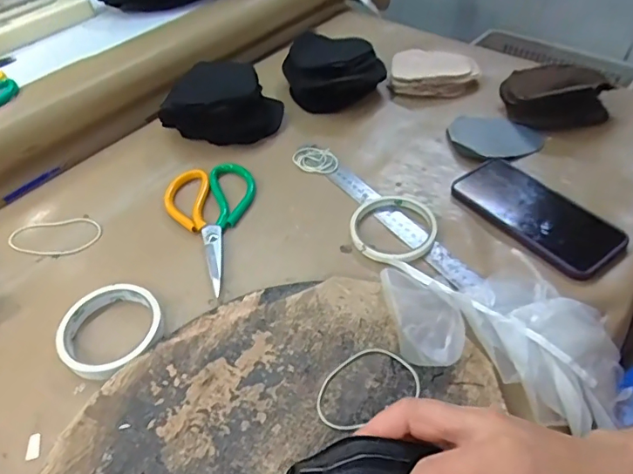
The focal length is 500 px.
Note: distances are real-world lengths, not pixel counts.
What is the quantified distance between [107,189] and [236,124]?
6.65 inches

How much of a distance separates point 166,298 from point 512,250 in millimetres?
341

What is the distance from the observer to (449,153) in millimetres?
587

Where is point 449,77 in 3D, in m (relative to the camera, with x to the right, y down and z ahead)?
(0.173, -0.207, 0.650)

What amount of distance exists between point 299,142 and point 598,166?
1.115ft

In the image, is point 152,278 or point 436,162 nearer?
point 152,278

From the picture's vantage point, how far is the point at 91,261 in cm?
51.2

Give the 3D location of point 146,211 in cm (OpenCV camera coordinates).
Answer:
(-18.6, -2.8, 54.7)

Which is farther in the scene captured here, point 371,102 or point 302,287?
point 371,102

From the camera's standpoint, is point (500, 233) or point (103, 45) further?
point (103, 45)

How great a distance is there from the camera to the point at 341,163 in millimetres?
581

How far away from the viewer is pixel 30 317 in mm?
472

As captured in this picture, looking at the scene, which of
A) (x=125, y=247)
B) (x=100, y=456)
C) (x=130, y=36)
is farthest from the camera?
(x=130, y=36)

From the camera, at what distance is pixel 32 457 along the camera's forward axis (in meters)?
0.385

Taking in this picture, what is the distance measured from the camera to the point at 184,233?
527mm

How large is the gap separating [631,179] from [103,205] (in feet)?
1.893

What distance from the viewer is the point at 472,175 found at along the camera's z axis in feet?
1.836

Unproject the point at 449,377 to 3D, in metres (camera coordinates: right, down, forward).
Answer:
(0.104, 0.110, 0.391)

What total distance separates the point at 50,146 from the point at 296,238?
0.326 m

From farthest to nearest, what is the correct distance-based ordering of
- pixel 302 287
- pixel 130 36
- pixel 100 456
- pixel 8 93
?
pixel 130 36 > pixel 8 93 > pixel 302 287 > pixel 100 456

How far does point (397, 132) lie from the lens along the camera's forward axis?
0.623 m

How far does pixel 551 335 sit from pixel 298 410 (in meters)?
0.211

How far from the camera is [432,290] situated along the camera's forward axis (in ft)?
1.454
